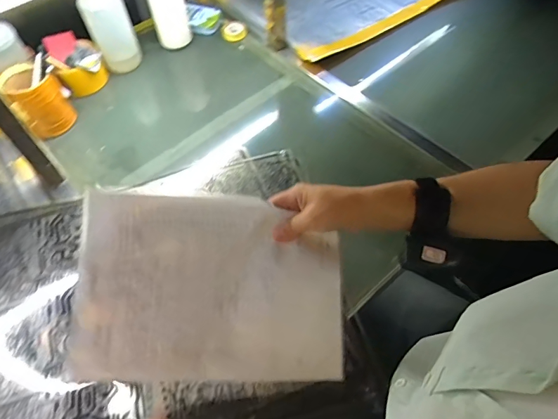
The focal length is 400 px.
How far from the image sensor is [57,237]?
23.98 inches

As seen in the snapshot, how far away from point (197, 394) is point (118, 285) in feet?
0.515

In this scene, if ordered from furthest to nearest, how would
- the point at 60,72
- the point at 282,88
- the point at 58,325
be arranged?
the point at 282,88 → the point at 60,72 → the point at 58,325

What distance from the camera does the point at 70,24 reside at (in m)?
0.733

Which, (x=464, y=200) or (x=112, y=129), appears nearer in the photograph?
(x=464, y=200)

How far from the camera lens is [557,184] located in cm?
39.1

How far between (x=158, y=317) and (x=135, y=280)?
0.051 metres

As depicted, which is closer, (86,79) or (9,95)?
(9,95)

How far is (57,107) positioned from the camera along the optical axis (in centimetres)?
70.6

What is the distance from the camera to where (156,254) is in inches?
19.00

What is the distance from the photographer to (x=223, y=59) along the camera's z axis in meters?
0.894

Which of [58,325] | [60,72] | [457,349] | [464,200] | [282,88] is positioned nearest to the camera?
[457,349]

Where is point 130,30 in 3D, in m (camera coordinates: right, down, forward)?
(-0.283, -0.340, 0.770)

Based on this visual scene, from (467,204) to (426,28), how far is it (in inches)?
45.12

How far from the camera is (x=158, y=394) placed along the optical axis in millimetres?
472

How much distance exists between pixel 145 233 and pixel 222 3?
0.751 metres

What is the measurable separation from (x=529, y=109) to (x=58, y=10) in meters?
1.473

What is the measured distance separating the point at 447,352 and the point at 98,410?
38.0 cm

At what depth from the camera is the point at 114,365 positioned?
461 mm

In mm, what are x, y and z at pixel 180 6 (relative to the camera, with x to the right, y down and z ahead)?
(-198, -409, 817)

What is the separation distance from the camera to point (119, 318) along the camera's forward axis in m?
0.467

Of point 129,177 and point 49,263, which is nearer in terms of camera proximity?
point 49,263

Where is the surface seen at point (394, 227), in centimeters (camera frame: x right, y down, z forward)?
(13.8, 2.1, 48.4)
